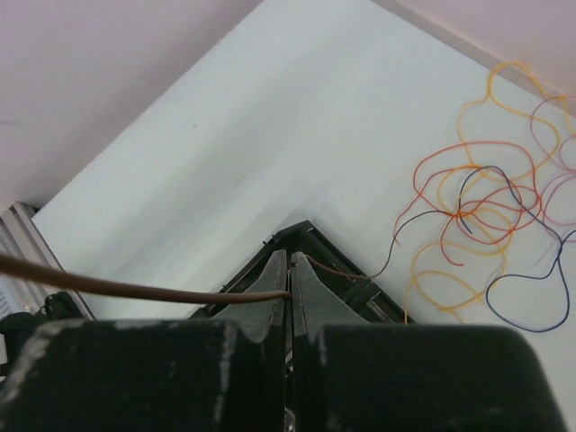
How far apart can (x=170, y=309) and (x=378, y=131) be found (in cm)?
41.6

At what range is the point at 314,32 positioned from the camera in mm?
620

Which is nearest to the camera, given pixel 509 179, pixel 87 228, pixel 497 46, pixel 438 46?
pixel 509 179

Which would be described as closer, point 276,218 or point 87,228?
point 276,218

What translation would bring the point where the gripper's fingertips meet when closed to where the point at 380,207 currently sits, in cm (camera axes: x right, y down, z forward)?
(12.8, -3.3, 35.8)

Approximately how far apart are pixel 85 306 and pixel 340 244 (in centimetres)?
41.3

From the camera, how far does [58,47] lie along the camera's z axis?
0.525 metres

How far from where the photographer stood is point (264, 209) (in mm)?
543

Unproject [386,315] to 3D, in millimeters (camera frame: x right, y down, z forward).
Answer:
(114, 117, 422)

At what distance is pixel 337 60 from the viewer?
0.594m

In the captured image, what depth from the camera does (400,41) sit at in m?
0.579

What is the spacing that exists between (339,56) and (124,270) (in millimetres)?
502

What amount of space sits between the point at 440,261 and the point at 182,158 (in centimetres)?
43.8

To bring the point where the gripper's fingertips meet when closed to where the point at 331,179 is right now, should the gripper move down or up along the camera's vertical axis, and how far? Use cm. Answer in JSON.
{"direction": "up", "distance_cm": 7.6}

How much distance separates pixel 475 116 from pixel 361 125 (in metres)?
0.167

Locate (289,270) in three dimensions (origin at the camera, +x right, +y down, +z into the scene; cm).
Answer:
(-0.1, 1.8, 12.1)

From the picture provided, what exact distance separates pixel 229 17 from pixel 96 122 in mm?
323

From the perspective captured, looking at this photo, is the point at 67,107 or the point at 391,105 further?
the point at 67,107

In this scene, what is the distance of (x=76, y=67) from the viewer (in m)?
0.561

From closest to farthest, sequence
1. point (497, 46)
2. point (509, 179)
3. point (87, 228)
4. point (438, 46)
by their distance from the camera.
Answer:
point (509, 179) → point (497, 46) → point (438, 46) → point (87, 228)

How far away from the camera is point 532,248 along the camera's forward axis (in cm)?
45.2

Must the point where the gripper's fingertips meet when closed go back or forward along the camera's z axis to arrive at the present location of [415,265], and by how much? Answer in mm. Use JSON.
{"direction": "forward", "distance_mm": 326}

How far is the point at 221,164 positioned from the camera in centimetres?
58.1

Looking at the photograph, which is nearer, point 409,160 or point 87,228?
point 409,160

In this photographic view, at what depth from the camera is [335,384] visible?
3.2cm

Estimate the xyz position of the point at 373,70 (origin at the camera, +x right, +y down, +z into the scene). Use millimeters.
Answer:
(133, -243, 574)

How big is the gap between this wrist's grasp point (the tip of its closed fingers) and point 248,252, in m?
0.385
